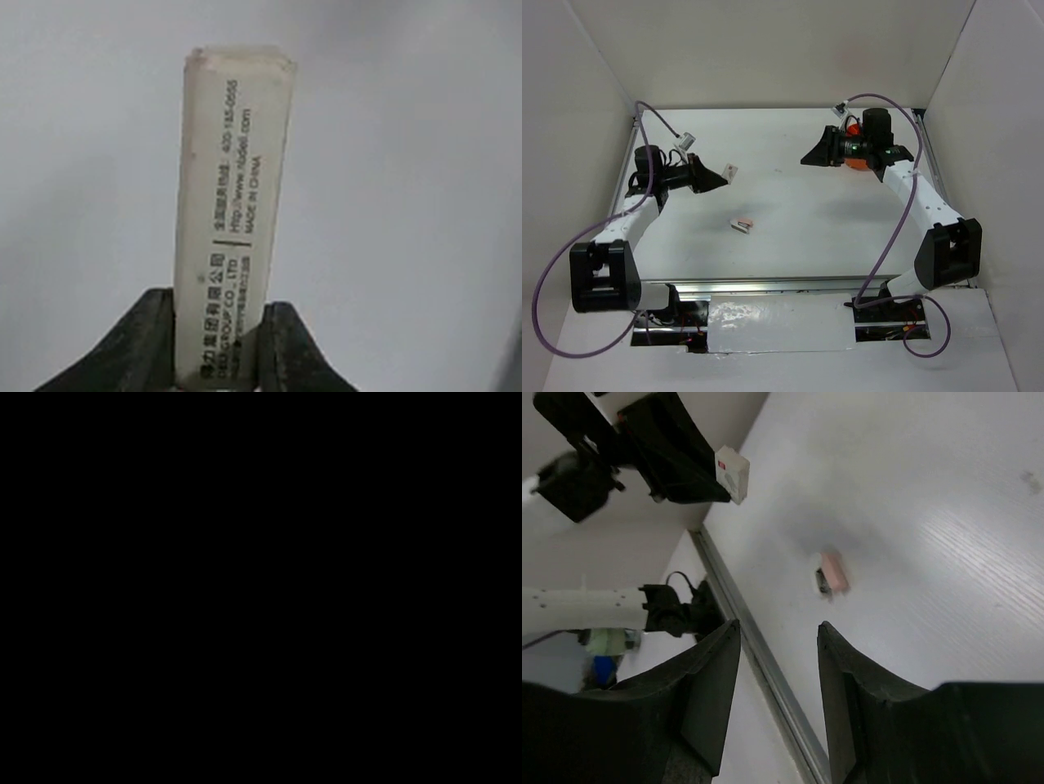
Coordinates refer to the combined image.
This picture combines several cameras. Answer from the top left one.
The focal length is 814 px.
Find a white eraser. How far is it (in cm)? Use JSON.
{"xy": [231, 207], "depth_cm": 12.7}
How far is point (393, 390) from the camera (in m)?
0.426
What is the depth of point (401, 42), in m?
0.538
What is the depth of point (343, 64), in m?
0.493
